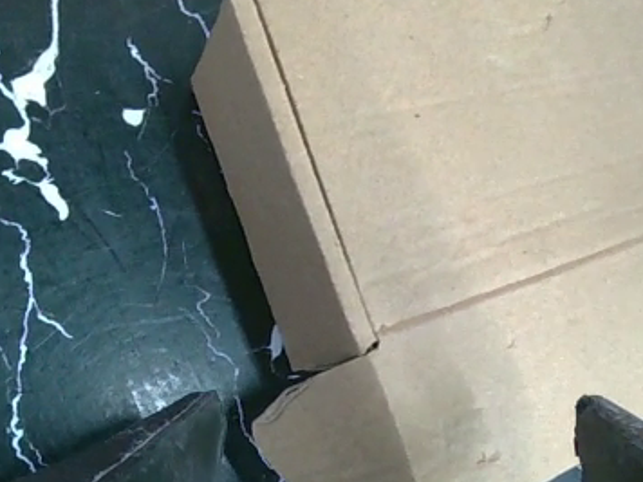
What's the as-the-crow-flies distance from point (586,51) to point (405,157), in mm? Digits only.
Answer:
78
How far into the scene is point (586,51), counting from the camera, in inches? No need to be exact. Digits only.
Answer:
8
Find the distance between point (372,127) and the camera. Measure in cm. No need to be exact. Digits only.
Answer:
18
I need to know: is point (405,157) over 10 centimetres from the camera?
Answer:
Yes
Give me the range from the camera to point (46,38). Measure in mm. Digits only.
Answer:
207
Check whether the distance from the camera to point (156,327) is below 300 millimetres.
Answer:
Yes
